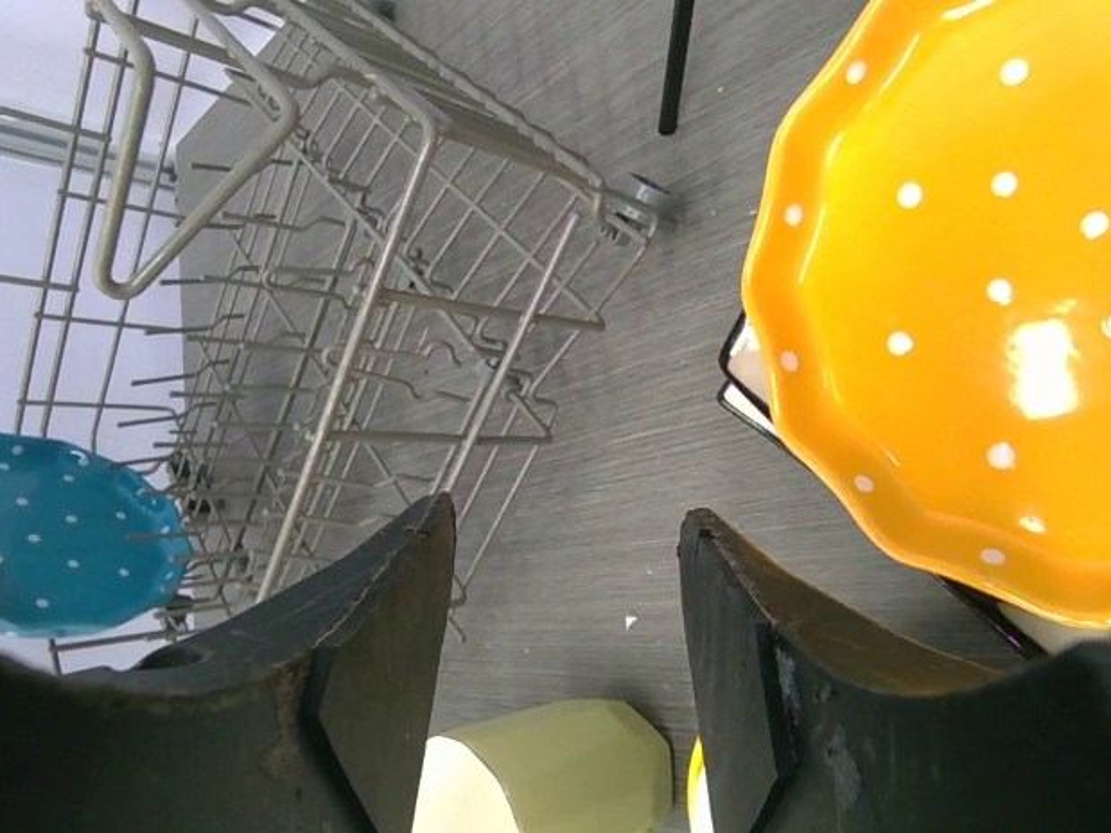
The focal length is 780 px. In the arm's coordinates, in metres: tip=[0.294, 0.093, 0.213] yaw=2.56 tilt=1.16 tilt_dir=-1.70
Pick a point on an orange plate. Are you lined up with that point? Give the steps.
Orange plate: at (1041, 291)
Going straight down, the gripper lands at: (863, 515)
Gap right in the image ≈ 0.050 m
Gap up in the image ≈ 0.064 m
Image right, in the arm's axes = (cos(yaw), sin(yaw)) = (cos(2.56), sin(2.56)) = (-0.836, 0.549)
Image up, in the arm's axes = (-sin(yaw), cos(yaw)) = (-0.549, -0.836)
Move = gap right × image right + gap up × image up = 0.050 × (-0.836, 0.549) + 0.064 × (-0.549, -0.836) = (-0.077, -0.026) m
Target = tip + move = (0.294, 0.093) + (-0.077, -0.026) = (0.217, 0.067) m
Distance to move = √((-0.077)² + (-0.026)²) = 0.081 m
Lined up (within 0.02 m)? 0.081 ≥ 0.02, so no
